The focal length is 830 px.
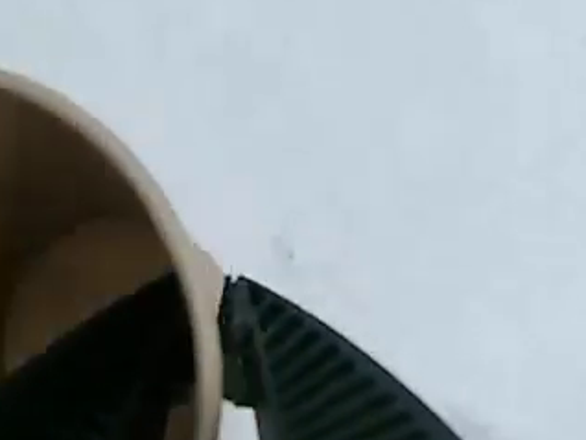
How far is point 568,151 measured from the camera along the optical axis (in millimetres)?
222

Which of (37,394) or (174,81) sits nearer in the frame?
(37,394)

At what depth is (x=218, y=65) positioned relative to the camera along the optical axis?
208 millimetres

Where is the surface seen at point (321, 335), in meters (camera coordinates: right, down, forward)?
(0.004, 0.016, 0.116)

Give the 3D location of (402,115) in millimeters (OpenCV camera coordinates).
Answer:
(28, -27, 215)

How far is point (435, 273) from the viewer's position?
0.714 feet

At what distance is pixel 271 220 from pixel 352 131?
0.03m

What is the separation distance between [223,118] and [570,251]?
0.317 feet

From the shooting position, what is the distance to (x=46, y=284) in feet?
0.61

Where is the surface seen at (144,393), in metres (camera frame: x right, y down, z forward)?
(-0.019, 0.023, 0.108)

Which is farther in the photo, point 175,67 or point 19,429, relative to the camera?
point 175,67

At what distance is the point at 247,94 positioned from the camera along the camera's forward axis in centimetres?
21.0

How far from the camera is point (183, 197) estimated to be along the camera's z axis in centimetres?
20.9

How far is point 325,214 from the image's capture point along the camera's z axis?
0.21m

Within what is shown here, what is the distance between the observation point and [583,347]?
0.22 meters

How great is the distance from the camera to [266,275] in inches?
8.33

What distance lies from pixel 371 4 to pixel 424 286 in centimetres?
7.4

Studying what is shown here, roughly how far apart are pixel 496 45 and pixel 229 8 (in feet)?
0.23

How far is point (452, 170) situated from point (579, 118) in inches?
1.44

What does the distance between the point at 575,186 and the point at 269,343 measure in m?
0.14
